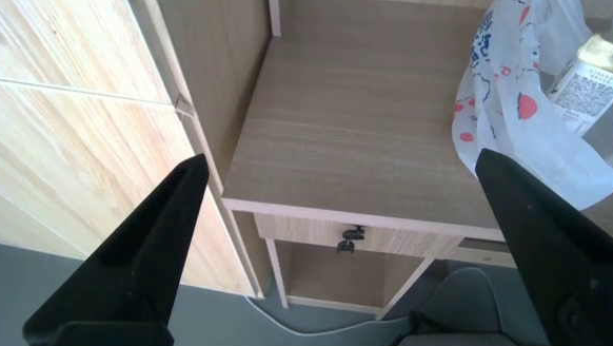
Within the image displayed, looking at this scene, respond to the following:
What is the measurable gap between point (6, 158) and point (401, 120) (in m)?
0.568

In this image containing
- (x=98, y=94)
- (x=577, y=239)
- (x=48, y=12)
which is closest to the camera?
(x=577, y=239)

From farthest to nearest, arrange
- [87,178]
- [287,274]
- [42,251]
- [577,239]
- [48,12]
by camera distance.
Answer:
1. [42,251]
2. [287,274]
3. [87,178]
4. [48,12]
5. [577,239]

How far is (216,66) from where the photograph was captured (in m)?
0.402

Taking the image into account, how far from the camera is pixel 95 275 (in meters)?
0.077

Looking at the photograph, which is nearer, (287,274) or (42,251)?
(287,274)

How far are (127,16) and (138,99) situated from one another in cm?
9.5

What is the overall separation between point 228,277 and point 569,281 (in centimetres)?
80.7

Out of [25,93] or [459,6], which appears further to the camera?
[459,6]

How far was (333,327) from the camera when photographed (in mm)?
954

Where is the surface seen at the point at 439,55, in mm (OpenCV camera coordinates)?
(212, -187, 559)

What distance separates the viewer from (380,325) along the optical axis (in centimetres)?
95.6

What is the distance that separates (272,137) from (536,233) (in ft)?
1.255

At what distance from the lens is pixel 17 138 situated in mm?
451

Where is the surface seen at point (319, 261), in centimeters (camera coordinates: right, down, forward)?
(3.3, 23.7, 93.6)

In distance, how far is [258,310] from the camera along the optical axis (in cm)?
97.9

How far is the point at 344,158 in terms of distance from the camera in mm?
439

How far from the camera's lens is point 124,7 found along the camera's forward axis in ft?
0.855

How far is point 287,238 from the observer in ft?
1.704

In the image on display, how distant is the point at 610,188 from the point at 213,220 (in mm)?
497

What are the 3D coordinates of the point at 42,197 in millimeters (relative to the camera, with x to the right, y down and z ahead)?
(-465, 44, 610)

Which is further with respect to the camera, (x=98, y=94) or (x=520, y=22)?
(x=520, y=22)

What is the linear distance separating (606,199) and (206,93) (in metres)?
0.484
